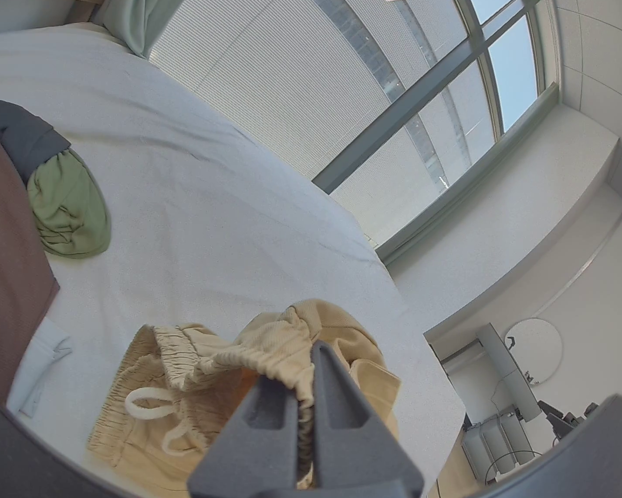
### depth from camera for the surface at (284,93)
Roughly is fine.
105 cm

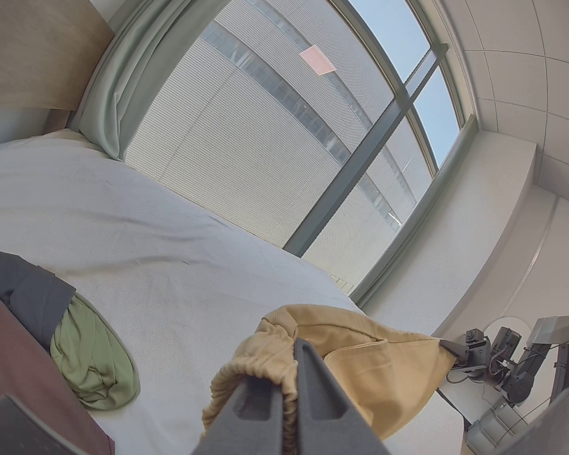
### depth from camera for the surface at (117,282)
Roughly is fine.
30 cm

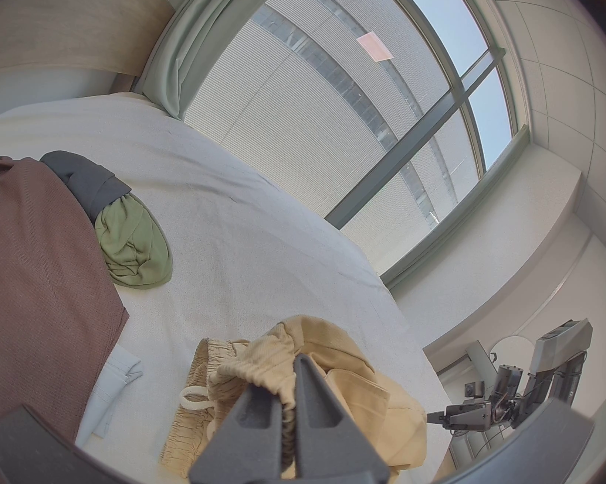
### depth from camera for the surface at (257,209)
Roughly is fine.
62 cm

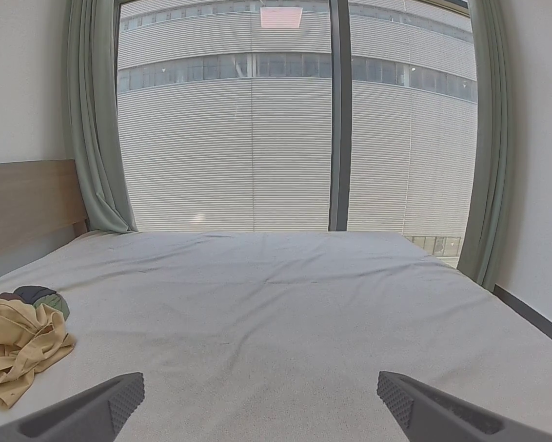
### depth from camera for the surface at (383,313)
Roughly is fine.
61 cm

